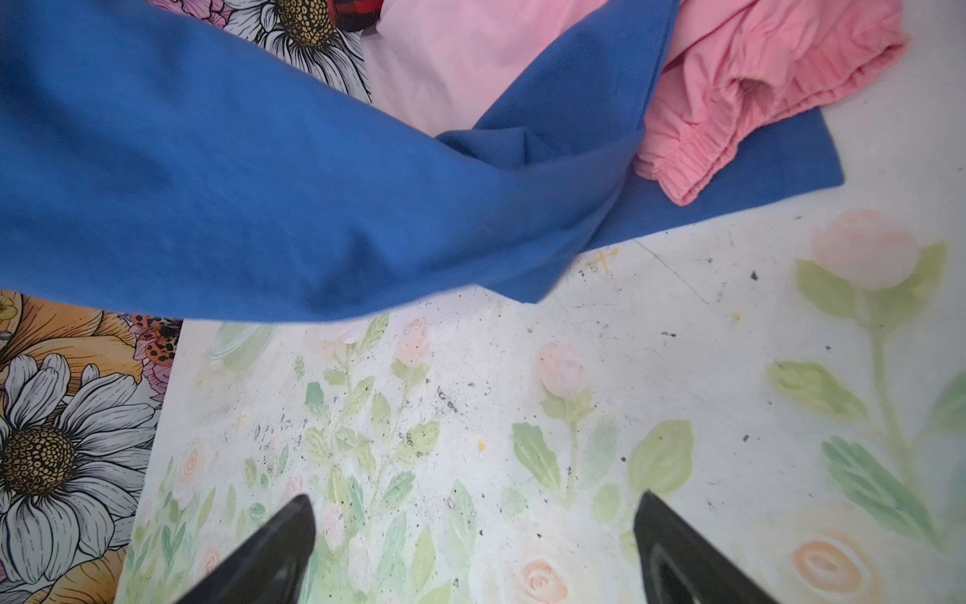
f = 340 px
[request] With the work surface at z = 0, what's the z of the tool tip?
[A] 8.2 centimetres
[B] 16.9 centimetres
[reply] [B]
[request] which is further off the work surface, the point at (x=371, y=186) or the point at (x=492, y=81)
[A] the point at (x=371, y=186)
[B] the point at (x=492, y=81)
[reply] [A]
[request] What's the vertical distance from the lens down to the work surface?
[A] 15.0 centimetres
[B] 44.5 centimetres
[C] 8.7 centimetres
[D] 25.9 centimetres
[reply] [D]
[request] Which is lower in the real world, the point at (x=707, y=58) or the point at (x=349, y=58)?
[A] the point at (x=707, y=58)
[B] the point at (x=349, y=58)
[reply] [B]
